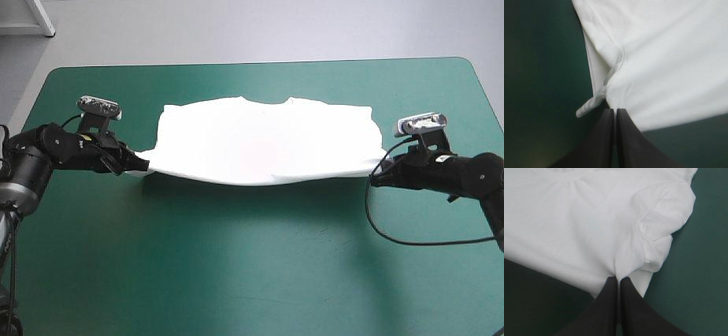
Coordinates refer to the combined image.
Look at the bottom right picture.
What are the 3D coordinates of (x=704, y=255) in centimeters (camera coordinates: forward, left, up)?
(26.2, -13.3, -1.7)

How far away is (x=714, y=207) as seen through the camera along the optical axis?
0.291 metres

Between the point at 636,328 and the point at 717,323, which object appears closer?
the point at 636,328

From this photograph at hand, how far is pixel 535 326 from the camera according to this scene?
253 millimetres

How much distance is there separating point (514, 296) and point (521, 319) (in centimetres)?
3.8

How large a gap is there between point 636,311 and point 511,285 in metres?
0.273

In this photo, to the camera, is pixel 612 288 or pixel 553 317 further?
pixel 553 317

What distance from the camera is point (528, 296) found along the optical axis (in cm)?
27.2

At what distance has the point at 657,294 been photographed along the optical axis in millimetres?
249

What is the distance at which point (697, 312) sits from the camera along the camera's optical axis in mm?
234

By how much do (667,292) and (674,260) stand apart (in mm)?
50

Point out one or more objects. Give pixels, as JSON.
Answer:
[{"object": "sleeve", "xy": [661, 231]}]

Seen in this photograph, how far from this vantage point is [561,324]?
24.9cm

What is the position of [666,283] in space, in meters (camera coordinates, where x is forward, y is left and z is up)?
(0.254, -0.075, -0.057)

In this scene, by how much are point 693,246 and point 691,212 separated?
62 mm

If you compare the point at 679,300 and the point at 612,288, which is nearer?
the point at 612,288

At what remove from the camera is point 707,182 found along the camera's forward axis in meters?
0.312

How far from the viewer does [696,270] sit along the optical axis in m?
0.255
